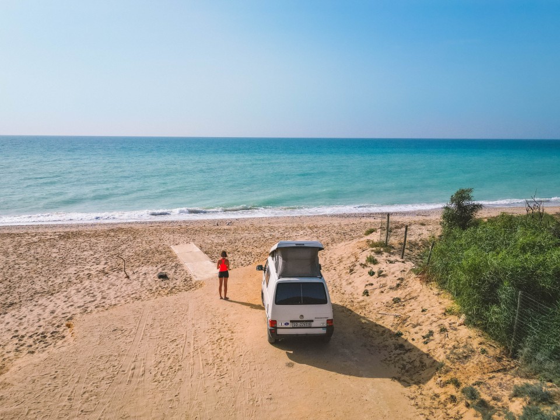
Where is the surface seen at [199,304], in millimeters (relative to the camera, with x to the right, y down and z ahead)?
(-2687, 3156, 11812)

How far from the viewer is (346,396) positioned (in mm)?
7082

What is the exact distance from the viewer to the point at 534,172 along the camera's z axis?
6034 centimetres

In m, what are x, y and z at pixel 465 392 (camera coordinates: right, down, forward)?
(3.38, 3.32, 6.41)

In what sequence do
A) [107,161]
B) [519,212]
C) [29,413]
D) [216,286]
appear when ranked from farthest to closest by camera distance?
[107,161], [519,212], [216,286], [29,413]

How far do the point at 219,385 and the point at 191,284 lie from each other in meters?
6.49

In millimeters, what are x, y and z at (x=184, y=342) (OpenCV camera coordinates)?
(-2558, 3522, 9398)

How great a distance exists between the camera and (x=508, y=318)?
7.12 metres

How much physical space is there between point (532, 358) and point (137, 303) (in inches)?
434

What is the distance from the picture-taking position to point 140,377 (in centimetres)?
797

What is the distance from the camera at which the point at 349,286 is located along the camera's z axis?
12.6m

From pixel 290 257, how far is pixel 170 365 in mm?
3989

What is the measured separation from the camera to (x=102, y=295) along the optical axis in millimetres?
12766

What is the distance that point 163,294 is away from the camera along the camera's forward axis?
12.8 m

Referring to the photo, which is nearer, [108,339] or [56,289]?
[108,339]

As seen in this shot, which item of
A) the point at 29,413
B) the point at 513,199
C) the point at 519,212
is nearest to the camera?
the point at 29,413

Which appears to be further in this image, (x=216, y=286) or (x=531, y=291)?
(x=216, y=286)

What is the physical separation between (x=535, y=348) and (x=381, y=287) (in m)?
5.17

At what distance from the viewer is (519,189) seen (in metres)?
44.4

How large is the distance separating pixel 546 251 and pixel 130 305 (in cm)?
1205

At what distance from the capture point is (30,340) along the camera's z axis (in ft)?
32.1

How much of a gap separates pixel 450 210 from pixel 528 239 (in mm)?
5421

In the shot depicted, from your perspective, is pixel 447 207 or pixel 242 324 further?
pixel 447 207
